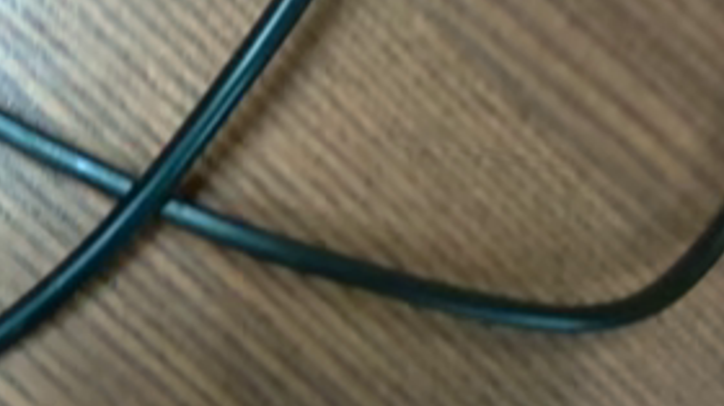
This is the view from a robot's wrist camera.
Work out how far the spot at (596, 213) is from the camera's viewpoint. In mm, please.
I'd estimate 113 millimeters.
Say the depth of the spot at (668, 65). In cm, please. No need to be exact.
Somewhere near 12 centimeters.
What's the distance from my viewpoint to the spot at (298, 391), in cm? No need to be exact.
The camera is 10 centimeters from the spot at (298, 391).
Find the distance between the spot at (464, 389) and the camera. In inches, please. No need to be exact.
Approximately 4 inches.
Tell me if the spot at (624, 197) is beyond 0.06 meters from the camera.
yes
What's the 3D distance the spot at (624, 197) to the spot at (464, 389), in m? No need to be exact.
I'd say 0.03 meters.
